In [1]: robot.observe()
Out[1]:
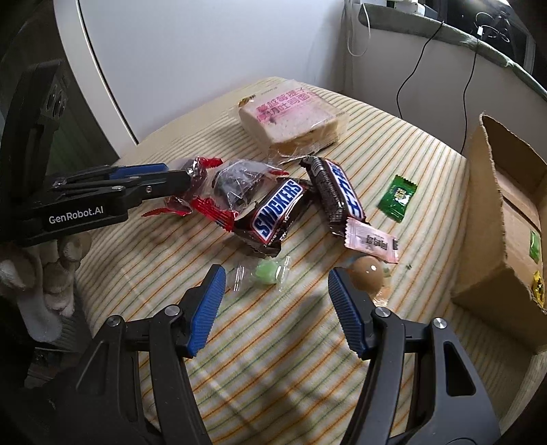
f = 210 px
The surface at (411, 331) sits 63 mm from the camera.
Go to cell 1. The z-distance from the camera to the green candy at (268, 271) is 127 mm.
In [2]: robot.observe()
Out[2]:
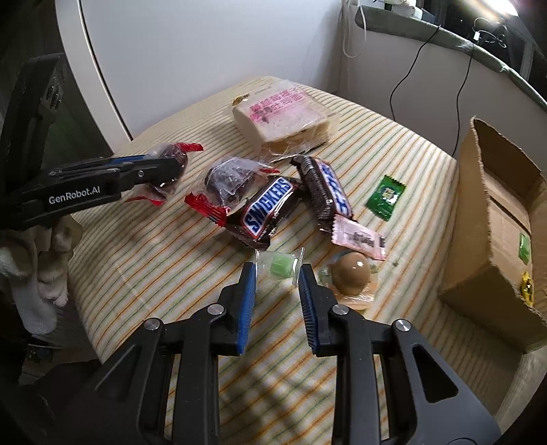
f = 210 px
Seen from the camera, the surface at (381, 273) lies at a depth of 136 mm.
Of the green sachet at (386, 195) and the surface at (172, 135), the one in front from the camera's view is the green sachet at (386, 195).
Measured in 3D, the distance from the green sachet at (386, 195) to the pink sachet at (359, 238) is 59 mm.
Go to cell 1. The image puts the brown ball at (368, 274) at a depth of 118 mm.
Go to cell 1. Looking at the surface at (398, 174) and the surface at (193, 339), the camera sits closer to the surface at (193, 339).
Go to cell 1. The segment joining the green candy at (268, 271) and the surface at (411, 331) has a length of 89 mm.
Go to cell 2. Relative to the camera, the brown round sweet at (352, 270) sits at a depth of 125 mm.
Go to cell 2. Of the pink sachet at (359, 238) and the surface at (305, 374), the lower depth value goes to the surface at (305, 374).
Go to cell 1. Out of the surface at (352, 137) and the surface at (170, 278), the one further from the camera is the surface at (352, 137).
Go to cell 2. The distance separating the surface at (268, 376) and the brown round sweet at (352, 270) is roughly 85 mm.
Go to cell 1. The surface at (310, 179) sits 170 mm from the camera.
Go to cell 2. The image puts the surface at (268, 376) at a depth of 100 mm.
